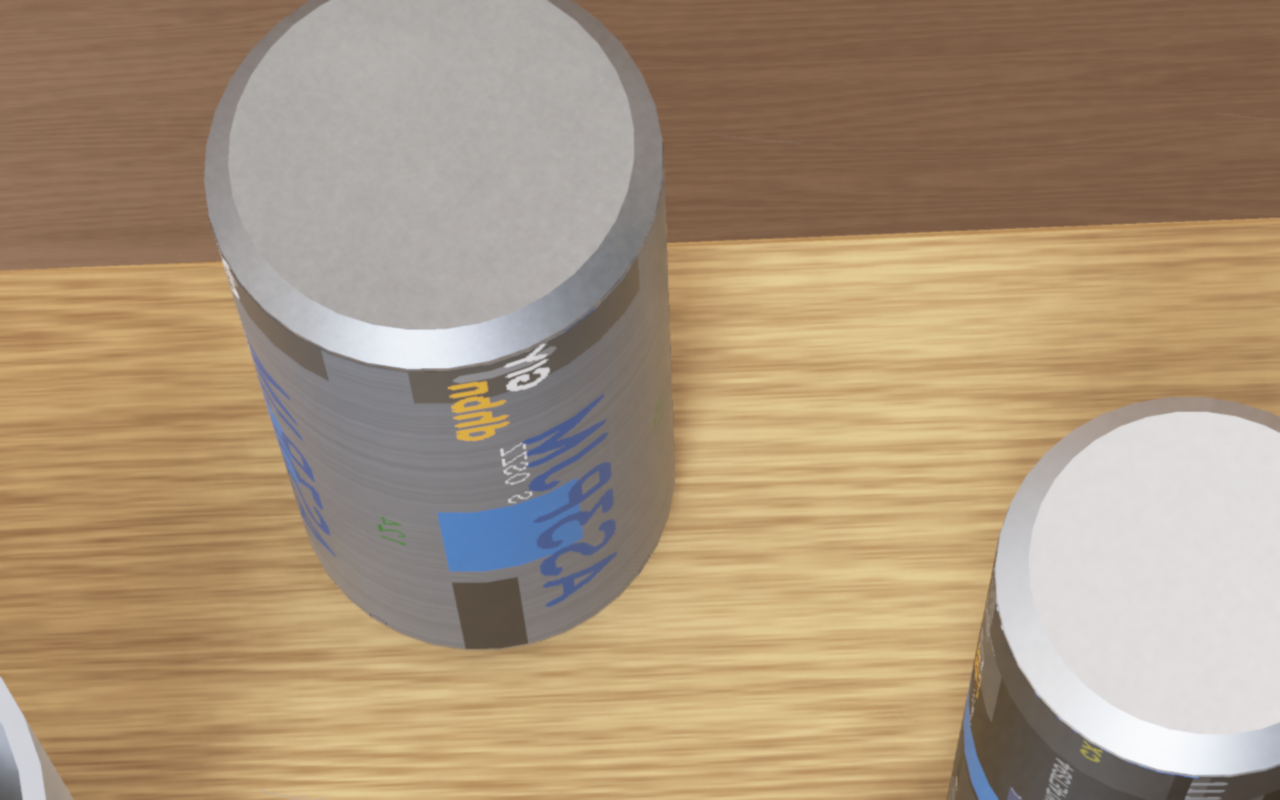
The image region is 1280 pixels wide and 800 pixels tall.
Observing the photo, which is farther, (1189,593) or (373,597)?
(373,597)

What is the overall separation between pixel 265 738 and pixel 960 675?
11.9 centimetres

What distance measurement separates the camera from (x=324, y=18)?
18.82 inches

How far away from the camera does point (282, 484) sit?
58.1 centimetres

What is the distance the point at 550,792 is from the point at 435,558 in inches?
2.15

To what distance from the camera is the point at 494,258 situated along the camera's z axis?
1.513 feet

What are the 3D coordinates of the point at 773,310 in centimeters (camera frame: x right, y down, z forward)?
(2.4, -1.6, 59.2)

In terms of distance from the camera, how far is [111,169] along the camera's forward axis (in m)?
1.343

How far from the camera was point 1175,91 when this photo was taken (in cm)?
134.6

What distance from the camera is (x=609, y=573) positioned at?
0.553m

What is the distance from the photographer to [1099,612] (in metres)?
0.424

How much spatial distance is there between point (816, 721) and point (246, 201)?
0.152 meters

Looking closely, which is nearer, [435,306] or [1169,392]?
[435,306]

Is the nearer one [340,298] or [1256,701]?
[1256,701]

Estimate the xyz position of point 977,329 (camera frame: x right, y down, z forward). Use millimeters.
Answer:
(60, -13, 590)

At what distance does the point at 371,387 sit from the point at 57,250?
885mm

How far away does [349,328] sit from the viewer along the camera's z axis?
1.504 feet

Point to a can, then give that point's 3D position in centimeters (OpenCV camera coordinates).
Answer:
(456, 304), at (-2.6, -1.3, 45.8)
